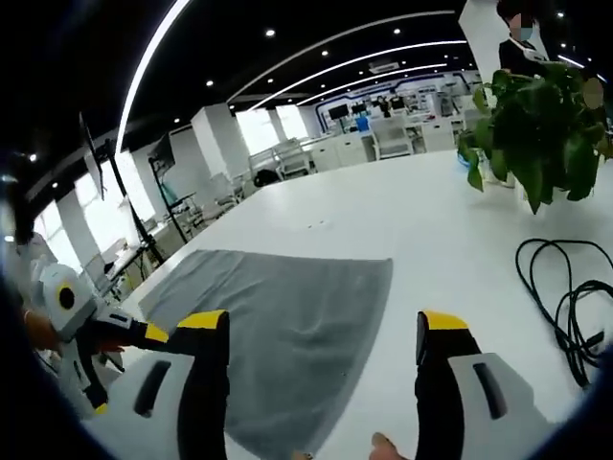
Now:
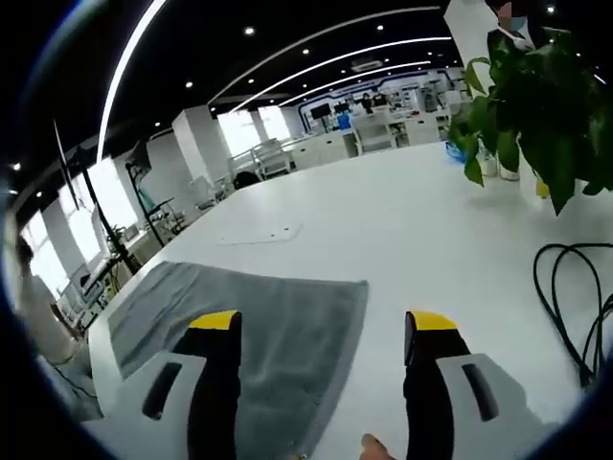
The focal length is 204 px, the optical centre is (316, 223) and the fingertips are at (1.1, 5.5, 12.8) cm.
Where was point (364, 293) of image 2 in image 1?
[390, 271]
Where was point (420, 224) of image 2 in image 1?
[430, 222]
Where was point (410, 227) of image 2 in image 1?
[422, 224]
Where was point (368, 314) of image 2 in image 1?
[391, 292]
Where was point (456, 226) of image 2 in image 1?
[459, 224]
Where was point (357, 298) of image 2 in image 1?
[384, 275]
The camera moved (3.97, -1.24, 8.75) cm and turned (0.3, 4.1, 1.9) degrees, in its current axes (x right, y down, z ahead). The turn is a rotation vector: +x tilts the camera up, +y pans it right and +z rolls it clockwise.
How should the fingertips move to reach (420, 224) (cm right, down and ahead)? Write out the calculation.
Match in image 1: (430, 222)
Lens distortion: too large to triangulate
Depth by eye ≈ 29.9 cm
Right of the camera ≈ 16.6 cm
Down from the camera ≈ 0.2 cm
From the fingertips = (right, down, depth) - fingertips = (16.6, 0.2, 29.9) - (1.1, 5.5, 12.8) = (15.5, -5.3, 17.1) cm
Is that point where the fingertips would close? no
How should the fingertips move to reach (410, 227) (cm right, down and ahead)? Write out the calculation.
Match in image 1: (422, 224)
Lens distortion: small
With the camera's turn undone = (422, 224) rotated by (-0.3, -4.1, -1.9) degrees = (404, 222)
Shift in x = 404 - 410 = -6 px, too small to triangulate
Depth by eye ≈ 30.3 cm
Right of the camera ≈ 15.0 cm
Down from the camera ≈ 0.6 cm
From the fingertips = (right, down, depth) - fingertips = (15.0, 0.6, 30.3) - (1.1, 5.5, 12.8) = (13.9, -4.9, 17.5) cm
Is that point where the fingertips would close? no
